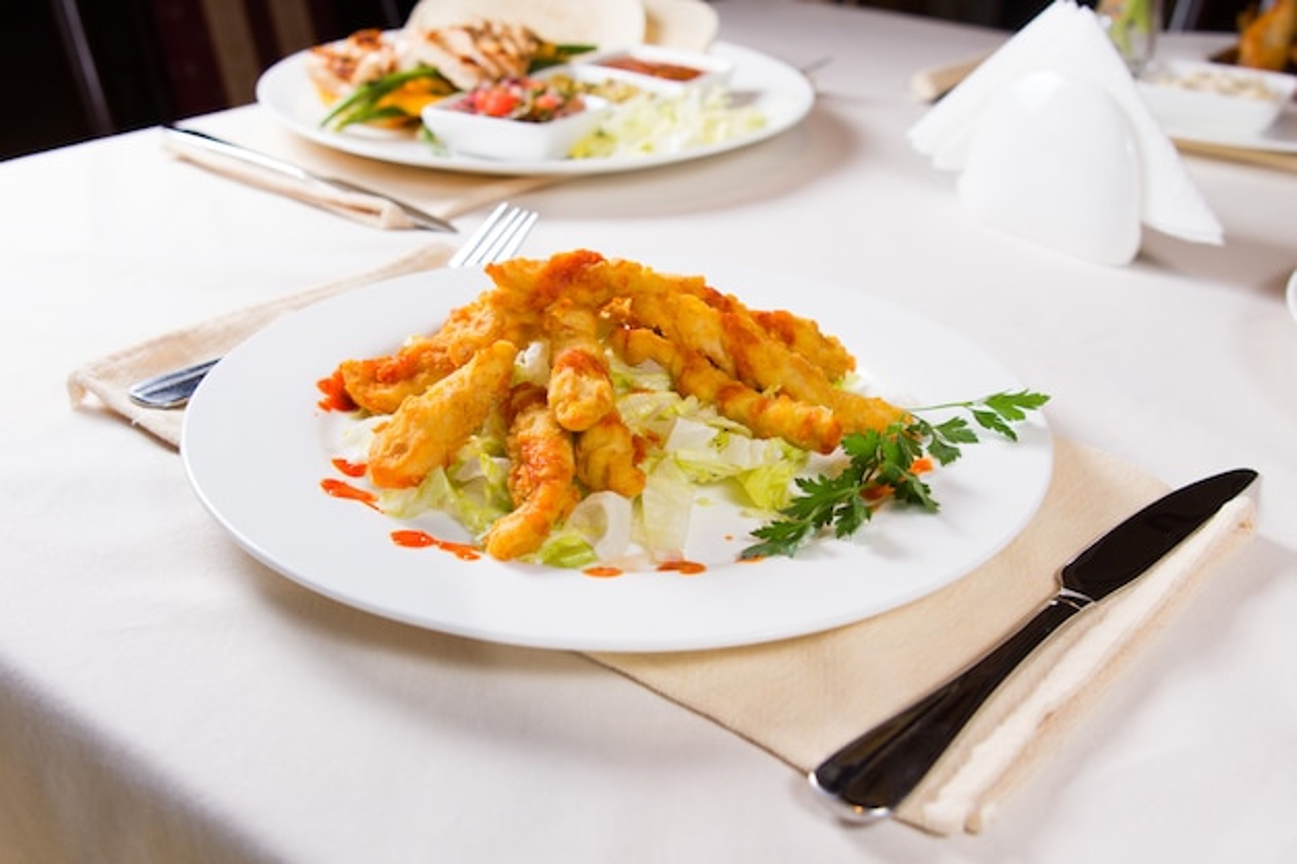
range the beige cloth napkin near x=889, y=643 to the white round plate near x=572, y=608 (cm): 9.6
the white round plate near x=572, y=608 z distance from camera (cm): 54.3
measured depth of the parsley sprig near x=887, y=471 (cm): 60.5
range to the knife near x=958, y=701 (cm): 53.4
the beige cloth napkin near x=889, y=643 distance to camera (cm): 56.4
